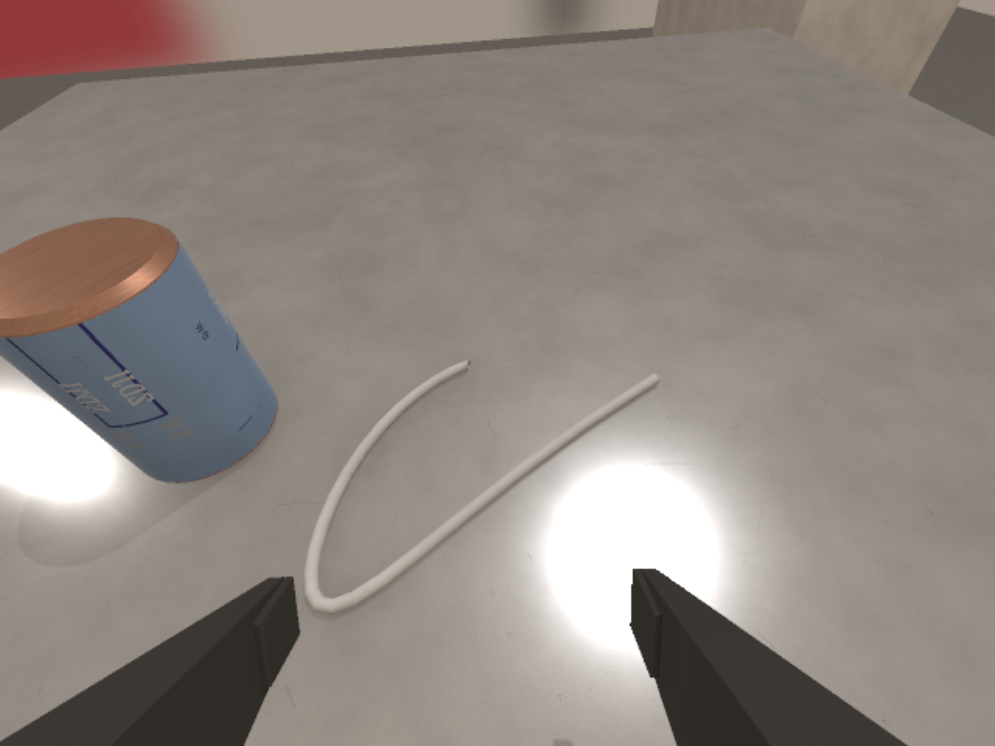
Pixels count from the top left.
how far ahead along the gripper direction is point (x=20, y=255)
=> ~7.8 cm
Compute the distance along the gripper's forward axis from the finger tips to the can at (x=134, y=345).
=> ~6.4 cm
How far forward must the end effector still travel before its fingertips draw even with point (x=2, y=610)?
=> ~6.6 cm
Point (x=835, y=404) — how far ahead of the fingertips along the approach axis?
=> ~13.0 cm
